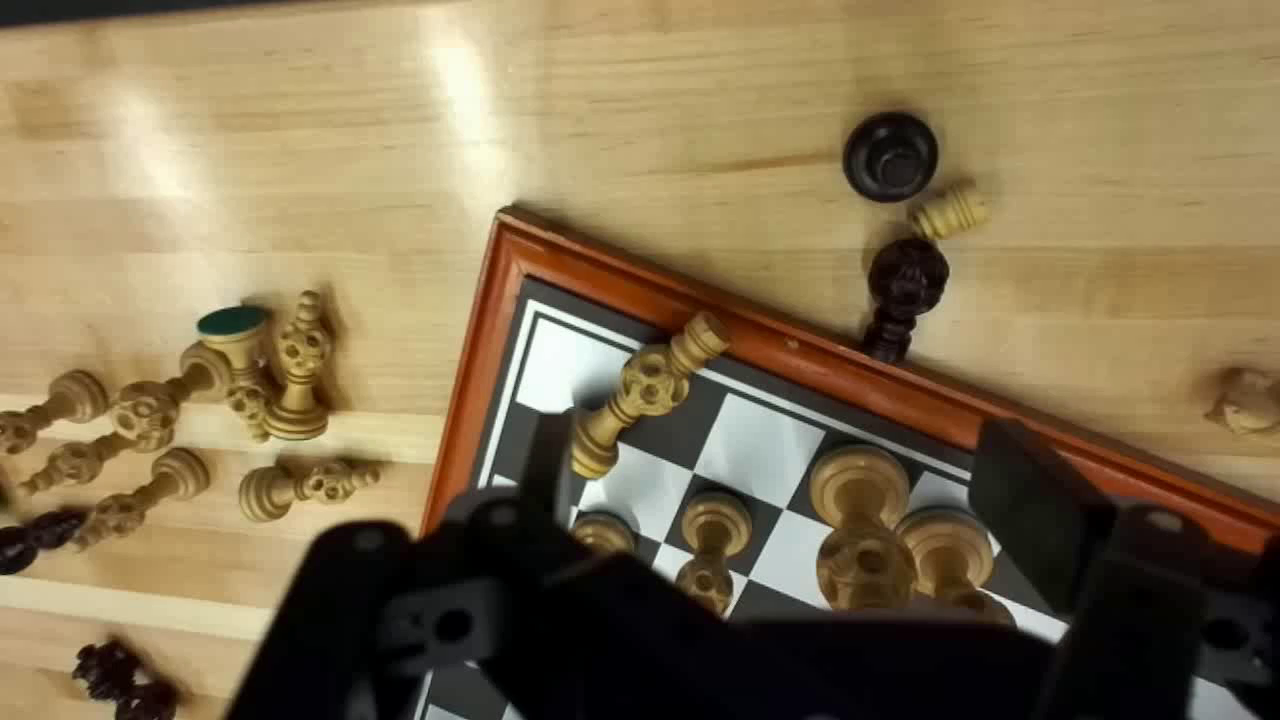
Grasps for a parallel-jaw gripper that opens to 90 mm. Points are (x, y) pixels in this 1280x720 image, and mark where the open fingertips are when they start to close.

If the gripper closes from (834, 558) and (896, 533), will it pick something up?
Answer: No

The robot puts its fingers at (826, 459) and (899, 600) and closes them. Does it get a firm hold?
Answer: Yes

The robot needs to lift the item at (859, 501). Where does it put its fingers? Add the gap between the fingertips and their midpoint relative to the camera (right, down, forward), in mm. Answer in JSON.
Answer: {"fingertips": [[748, 537], [986, 527]], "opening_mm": 77, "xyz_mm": [74, 58, 248]}

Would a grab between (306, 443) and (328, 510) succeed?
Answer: Yes

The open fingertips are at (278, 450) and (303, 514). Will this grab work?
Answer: Yes

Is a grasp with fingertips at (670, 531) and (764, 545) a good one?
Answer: Yes

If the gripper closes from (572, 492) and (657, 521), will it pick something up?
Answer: No

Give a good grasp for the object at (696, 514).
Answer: [[656, 533], [778, 541]]

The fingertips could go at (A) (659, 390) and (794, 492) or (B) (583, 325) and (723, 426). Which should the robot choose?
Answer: B

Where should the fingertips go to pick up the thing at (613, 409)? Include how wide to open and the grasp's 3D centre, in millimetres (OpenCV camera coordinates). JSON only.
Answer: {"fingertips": [[604, 339], [693, 417]], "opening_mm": 46, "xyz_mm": [3, 7, 284]}

